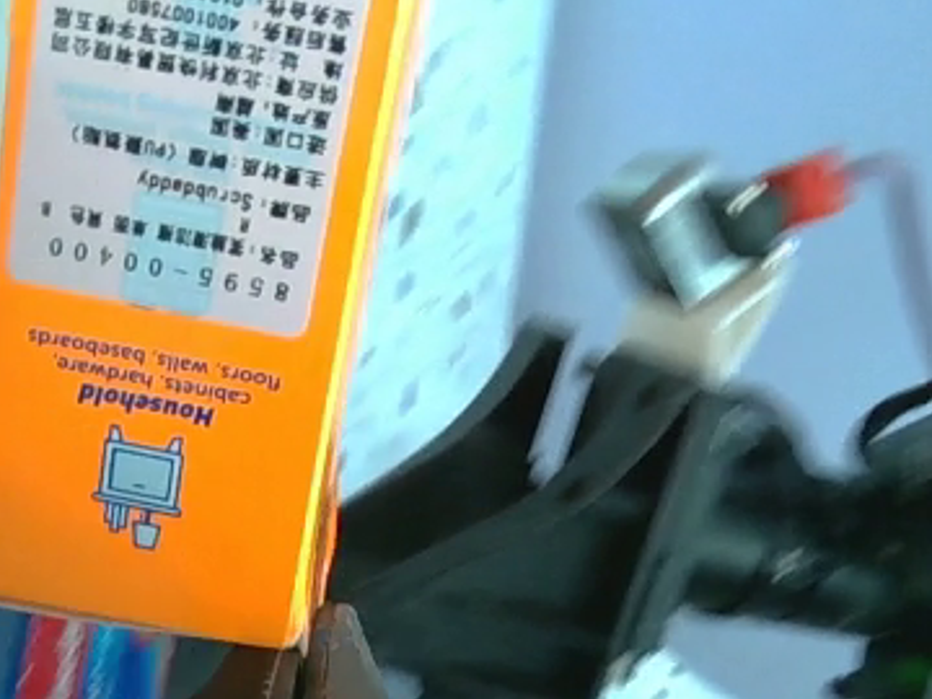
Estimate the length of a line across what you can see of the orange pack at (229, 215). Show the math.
Real size ≈ 3.8 cm
Endpoints: (2, 177), (372, 239)
Size in pixels = √((372 - 2)² + (239 - 177)²) = 375 px
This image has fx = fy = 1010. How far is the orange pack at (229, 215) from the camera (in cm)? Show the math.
Depth = focal length × real size / size in pixels = 1010 × 3.8 / 375 = 10.2 cm
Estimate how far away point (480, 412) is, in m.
0.343
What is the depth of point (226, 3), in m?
0.097
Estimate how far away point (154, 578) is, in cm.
11.4
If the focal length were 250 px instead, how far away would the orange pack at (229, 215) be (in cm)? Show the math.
Depth = focal length × real size / size in pixels = 250 × 3.8 / 375 = 2.5 cm
